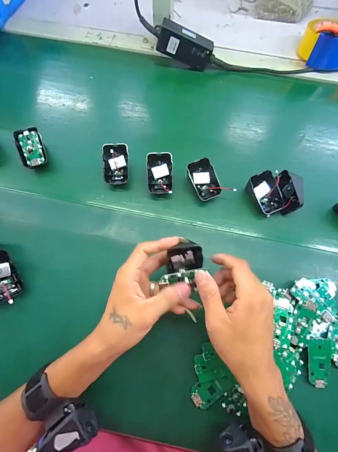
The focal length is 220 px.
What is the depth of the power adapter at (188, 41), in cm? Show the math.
Endpoints: (159, 33), (210, 59)
Actual size ≈ 12.0 cm
Size in pixels = sqrt((210 - 159)^2 + (59 - 33)^2) = 57 px
Depth = focal length * actual size / size in pixels = 220 * 12.0 / 57 = 46.3 cm
